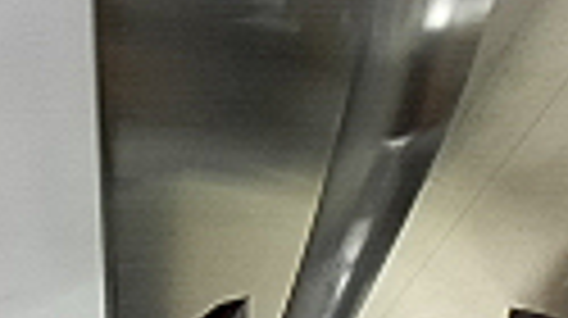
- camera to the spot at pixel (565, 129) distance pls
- 73 cm
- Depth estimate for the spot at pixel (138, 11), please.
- 10 cm
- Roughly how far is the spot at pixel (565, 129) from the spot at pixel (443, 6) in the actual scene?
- 73 cm
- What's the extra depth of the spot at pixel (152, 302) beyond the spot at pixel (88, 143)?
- 6 cm
